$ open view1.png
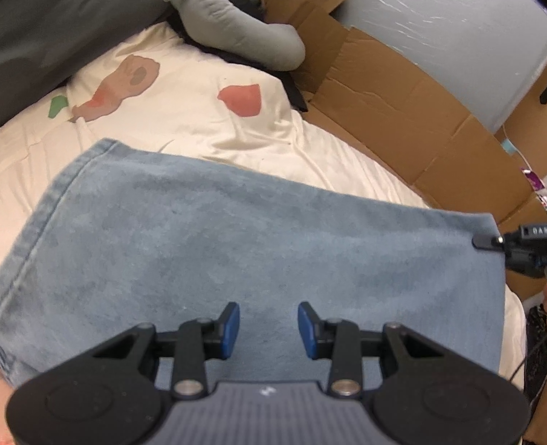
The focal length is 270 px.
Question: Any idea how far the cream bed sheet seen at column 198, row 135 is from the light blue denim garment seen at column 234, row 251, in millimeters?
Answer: 188

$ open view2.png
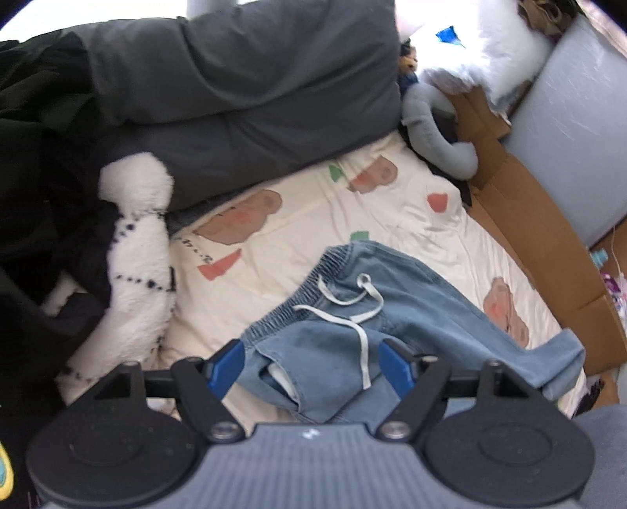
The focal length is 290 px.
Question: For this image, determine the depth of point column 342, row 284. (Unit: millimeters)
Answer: 518

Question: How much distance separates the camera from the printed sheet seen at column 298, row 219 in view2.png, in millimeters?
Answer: 606

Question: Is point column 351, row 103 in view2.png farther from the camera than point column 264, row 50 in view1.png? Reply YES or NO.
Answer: YES.

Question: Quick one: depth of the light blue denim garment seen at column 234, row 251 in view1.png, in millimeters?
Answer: 185

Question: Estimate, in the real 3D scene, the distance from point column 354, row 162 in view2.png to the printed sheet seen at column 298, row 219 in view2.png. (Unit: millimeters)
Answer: 229

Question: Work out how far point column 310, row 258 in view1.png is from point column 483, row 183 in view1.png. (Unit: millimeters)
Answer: 518

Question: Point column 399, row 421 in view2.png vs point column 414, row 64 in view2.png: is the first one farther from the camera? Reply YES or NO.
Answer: NO.

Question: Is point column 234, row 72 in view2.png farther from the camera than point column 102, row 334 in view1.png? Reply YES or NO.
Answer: YES.

